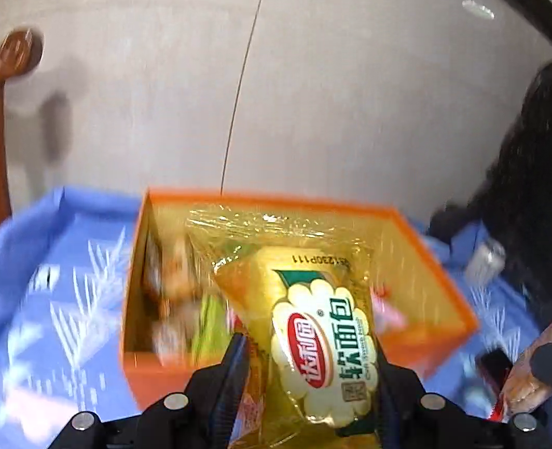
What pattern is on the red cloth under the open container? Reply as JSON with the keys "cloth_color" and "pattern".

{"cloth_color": "blue, not red", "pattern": "white plant-like shapes"}

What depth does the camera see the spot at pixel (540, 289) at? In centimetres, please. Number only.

42.8

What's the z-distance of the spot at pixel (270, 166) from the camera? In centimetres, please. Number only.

51.5

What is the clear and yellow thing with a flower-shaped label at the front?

A packaged snack

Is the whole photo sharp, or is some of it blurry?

The background is blurry, while the package in front is clearer.

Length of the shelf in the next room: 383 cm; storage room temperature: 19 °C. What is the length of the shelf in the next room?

The shelf in the next room is 383 cm long.

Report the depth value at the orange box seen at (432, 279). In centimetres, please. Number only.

35.0

